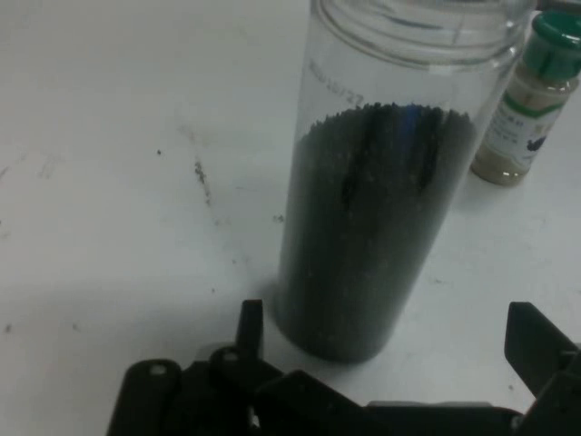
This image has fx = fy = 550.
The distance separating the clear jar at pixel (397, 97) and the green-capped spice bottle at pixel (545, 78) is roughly 19.7 centimeters.
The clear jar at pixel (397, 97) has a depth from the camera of 15.6 centimeters.
